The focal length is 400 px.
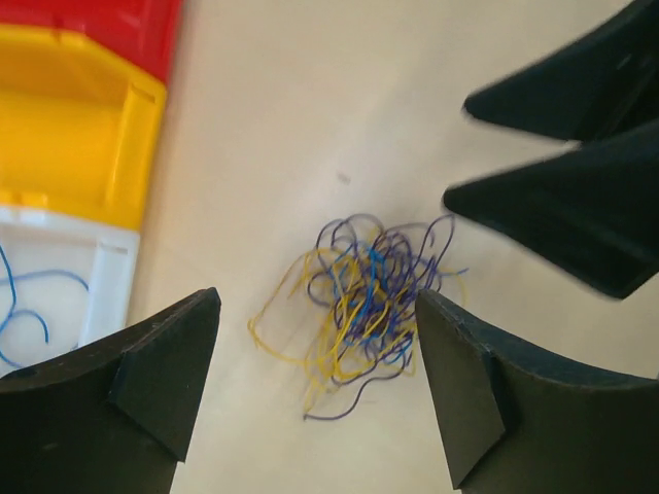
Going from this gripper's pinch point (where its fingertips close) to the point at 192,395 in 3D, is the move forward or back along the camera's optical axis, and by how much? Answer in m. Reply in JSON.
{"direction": "back", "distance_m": 0.028}

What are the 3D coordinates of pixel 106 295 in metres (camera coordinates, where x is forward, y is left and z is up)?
(0.283, 0.160, -0.031)

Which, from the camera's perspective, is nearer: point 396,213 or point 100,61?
point 100,61

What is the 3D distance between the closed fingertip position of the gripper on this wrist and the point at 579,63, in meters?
0.17

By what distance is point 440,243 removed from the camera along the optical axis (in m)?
0.36

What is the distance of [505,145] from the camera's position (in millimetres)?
377

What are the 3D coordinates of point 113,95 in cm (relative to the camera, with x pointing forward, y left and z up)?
(32.2, 17.7, 12.7)

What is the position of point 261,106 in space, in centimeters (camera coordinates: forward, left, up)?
(35.8, 6.4, 13.0)

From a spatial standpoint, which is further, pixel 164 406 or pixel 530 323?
pixel 530 323

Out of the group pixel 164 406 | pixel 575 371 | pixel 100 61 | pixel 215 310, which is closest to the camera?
pixel 575 371

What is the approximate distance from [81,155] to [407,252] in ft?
0.94

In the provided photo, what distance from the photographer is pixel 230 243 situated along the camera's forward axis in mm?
338

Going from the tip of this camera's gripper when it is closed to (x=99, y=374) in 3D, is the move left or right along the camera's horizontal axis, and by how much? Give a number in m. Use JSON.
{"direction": "left", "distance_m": 0.038}

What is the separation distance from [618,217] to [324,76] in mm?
291

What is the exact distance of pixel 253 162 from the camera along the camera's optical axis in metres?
0.35

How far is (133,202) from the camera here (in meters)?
0.30

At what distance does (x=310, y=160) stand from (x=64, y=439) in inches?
12.33

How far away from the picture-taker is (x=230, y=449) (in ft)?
1.03

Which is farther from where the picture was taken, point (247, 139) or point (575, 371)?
point (247, 139)

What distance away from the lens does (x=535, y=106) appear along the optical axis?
21.0 centimetres

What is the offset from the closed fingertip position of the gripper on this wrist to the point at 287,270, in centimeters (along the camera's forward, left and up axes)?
(19.0, 3.2, 0.2)

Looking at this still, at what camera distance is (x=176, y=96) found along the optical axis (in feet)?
1.15

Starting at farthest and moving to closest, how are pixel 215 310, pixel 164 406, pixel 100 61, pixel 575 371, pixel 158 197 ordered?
pixel 158 197
pixel 100 61
pixel 215 310
pixel 164 406
pixel 575 371

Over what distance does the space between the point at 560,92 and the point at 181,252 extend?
0.28 metres

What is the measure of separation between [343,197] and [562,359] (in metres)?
0.28

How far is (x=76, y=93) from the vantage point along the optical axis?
325 mm

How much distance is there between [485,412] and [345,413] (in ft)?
0.86
